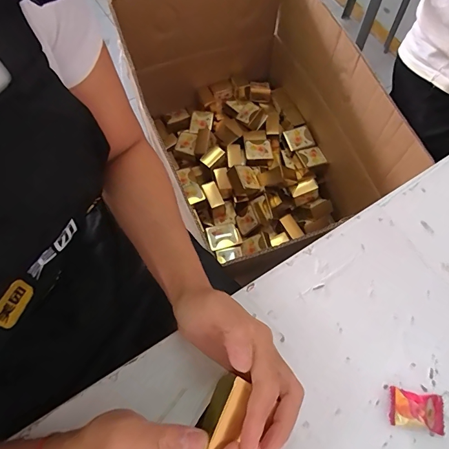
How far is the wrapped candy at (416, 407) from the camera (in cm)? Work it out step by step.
Edges: (390, 405), (443, 416)
True span: about 4.8 cm
Span in the image = sqrt((443 - 390)^2 + (416 - 405)^2) = 54 px
Focal length: about 370 px
Depth = focal length * true span / span in the image = 370 * 4.8 / 54 = 32.9 cm
